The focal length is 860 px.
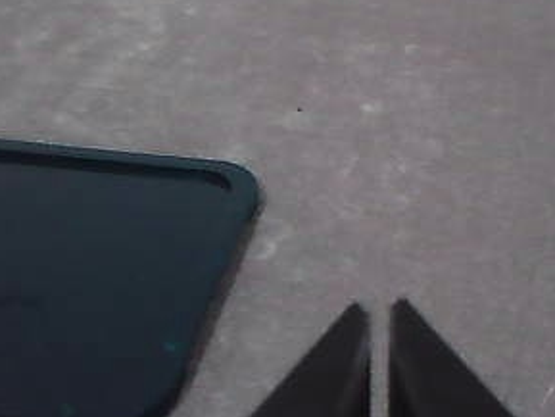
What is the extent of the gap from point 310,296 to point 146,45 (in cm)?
25.5

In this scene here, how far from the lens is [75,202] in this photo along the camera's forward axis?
0.41 metres

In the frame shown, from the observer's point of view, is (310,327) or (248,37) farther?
(248,37)

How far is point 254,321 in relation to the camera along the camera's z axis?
34.5cm

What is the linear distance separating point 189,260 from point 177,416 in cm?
7.8

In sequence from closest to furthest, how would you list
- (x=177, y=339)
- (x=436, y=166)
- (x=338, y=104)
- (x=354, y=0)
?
1. (x=177, y=339)
2. (x=436, y=166)
3. (x=338, y=104)
4. (x=354, y=0)

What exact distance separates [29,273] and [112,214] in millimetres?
47

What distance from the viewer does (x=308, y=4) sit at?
60.4 centimetres

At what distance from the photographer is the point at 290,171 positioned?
1.412ft

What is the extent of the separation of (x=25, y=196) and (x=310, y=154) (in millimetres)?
136

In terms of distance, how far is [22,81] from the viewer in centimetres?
50.6

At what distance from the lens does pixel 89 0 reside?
0.60m

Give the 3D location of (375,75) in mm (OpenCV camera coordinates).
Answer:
(59, -80, 515)

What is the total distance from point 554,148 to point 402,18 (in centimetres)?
18.3

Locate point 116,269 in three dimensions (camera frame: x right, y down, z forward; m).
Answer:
(-0.065, 0.024, 0.366)

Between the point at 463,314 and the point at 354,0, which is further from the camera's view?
the point at 354,0

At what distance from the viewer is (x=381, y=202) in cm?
40.8

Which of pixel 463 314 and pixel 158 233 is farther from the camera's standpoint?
pixel 158 233

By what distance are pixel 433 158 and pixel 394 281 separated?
100 millimetres

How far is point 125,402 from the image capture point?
1.012 feet

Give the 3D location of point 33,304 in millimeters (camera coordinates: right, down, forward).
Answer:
(-92, 36, 351)

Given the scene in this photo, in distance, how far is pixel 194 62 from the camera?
528 mm

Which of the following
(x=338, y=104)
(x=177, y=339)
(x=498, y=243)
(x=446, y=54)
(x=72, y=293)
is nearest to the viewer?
(x=177, y=339)
